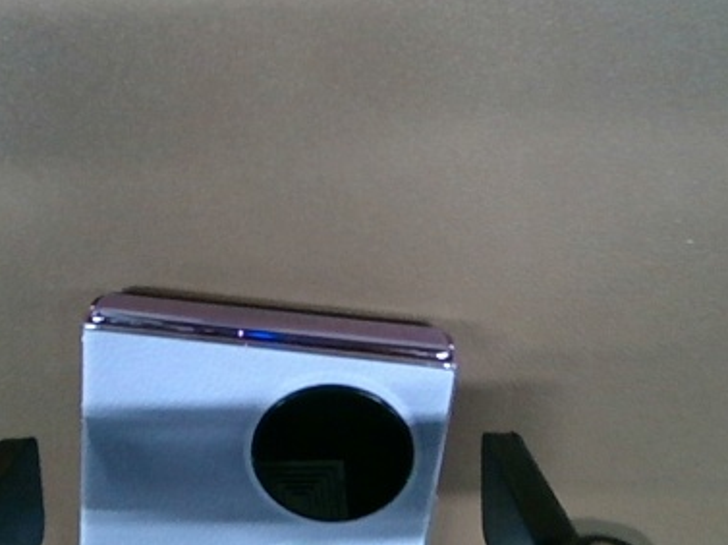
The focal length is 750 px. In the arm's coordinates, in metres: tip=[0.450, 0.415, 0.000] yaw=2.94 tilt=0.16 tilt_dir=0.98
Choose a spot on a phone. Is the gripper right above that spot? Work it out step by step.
Phone: at (259, 468)
Spot straight below the gripper: (262, 449)
Offset right in the picture: about 0.002 m
Offset up in the picture: about 0.010 m (measured in the arm's xy plane; from this camera angle, the point appears below the landing spot)
Picture right, in the arm's axes = (cos(yaw), sin(yaw)) = (cos(2.94), sin(2.94)) = (-0.980, 0.200)
Picture up, in the arm's axes = (-sin(yaw), cos(yaw)) = (-0.200, -0.980)
Move = offset right * picture right + offset up * picture up = 0.002 * (-0.980, 0.200) + 0.010 * (-0.200, -0.980) = (-0.004, -0.009) m
Goal = tip + move = (0.450, 0.415) + (-0.004, -0.009) = (0.446, 0.406) m
Length of the move = sqrt((-0.004)^2 + (-0.009)^2) = 0.010 m
Lined up (within 0.02 m)? 0.010 < 0.02, so yes
